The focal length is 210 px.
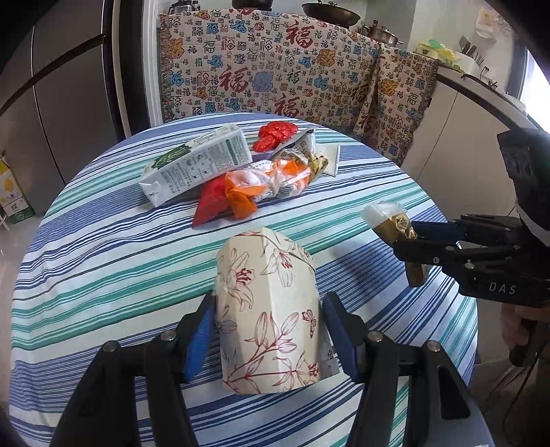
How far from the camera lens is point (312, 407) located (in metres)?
0.113

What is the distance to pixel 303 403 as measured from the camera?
0.116m

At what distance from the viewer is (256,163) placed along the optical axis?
0.215m

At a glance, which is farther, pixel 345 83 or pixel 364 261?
pixel 345 83

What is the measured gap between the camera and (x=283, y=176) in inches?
8.77

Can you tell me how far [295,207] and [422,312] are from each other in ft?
0.622

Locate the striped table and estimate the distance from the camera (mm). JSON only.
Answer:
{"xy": [103, 261], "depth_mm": 161}

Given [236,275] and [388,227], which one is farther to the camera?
[388,227]

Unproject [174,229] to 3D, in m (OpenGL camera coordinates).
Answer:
(-0.099, 0.008, -0.199)

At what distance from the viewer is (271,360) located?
7.4 cm

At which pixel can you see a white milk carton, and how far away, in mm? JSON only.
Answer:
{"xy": [196, 165], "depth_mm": 192}

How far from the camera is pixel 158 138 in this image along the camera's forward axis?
324 millimetres

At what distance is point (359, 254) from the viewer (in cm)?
20.9

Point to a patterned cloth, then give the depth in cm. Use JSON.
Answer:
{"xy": [275, 69], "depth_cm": 65.9}

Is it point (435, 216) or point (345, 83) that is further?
point (345, 83)

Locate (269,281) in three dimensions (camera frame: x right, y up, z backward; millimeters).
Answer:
(0, -20, -93)

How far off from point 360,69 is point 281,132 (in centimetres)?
83.9

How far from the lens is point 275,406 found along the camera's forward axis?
0.113 meters

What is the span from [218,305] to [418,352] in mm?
99

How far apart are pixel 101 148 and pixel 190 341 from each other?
1.030m

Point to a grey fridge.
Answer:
(58, 103)

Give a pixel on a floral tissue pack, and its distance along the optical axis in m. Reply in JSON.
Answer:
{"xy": [266, 316], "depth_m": 0.084}
